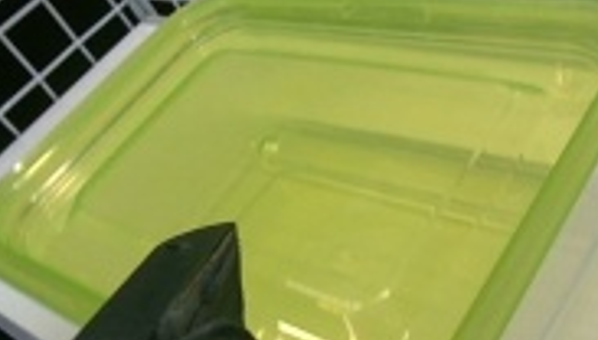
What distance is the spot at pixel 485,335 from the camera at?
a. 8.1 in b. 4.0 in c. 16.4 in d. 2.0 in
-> b
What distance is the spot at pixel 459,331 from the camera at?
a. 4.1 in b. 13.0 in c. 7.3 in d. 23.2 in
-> a
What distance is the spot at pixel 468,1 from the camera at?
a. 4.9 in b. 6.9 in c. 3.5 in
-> b
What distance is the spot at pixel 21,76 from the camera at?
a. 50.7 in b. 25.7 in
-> a
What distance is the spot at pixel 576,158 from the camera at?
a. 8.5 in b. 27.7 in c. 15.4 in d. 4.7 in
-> d
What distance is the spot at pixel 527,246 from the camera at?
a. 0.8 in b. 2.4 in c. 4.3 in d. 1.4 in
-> c
